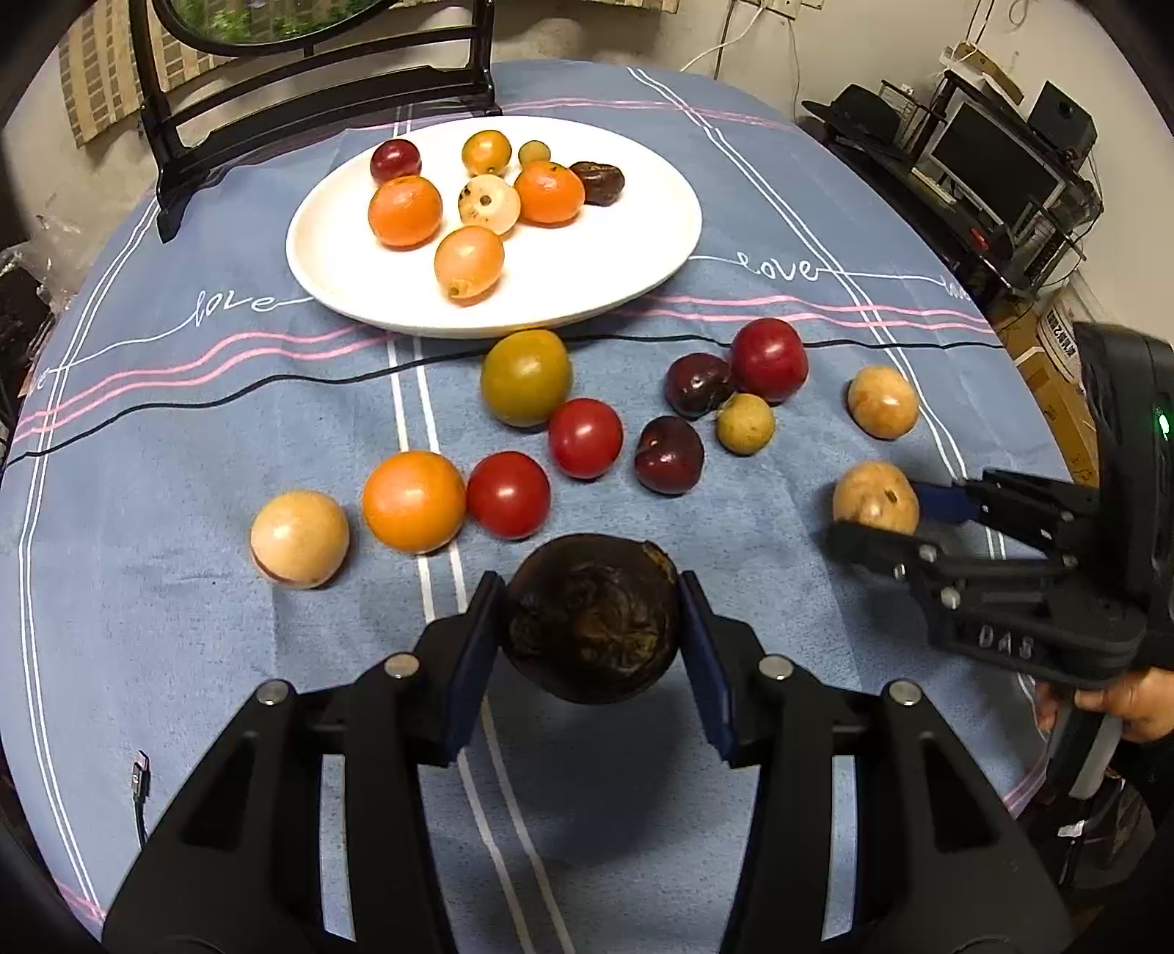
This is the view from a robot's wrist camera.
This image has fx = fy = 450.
Which statement about distance from the camera is false: the red fruit at (768, 359) is nearer or the dark brown round fruit at (593, 624) is nearer? Answer: The red fruit is nearer.
If the red fruit at (768, 359) were shoved to the left across the picture, would it head toward the edge or the middle? Answer: The middle.
